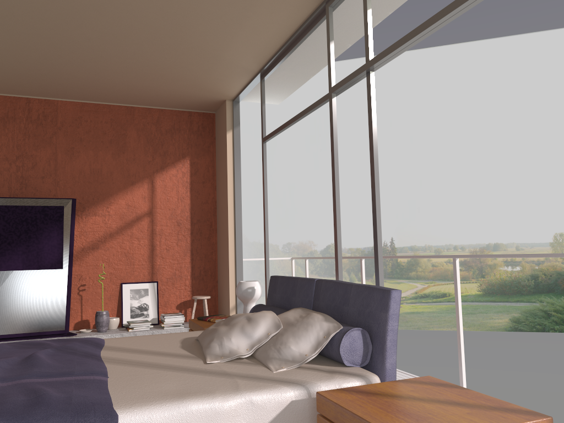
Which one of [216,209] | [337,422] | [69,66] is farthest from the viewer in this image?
[216,209]

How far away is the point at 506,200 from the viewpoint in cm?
2082

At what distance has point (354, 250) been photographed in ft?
74.3

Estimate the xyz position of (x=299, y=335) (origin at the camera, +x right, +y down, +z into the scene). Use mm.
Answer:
(89, 638, 2509)

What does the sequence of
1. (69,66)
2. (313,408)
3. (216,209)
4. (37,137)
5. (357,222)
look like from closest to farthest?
(313,408) < (69,66) < (37,137) < (216,209) < (357,222)

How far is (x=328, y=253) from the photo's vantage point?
75.5 feet

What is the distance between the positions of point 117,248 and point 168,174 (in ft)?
3.87

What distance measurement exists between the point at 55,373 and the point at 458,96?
72.9 ft

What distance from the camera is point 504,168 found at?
2095cm

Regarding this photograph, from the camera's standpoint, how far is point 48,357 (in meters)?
2.64

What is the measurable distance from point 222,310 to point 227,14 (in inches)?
149

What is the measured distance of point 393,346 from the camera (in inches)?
92.0

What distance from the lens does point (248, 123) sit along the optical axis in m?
24.8

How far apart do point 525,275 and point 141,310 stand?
18585mm

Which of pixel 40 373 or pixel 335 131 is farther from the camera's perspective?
pixel 335 131

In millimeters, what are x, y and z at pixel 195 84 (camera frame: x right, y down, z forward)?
(-1021, -1503, 5783)

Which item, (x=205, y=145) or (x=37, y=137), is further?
(x=205, y=145)

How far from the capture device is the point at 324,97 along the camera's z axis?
13.3 feet

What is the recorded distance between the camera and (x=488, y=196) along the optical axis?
21057 millimetres

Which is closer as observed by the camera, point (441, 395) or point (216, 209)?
point (441, 395)

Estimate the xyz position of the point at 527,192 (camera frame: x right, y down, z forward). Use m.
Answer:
(10.37, -0.80, 20.60)

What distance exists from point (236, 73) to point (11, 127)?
2.86 m

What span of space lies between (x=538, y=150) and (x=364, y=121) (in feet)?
24.6
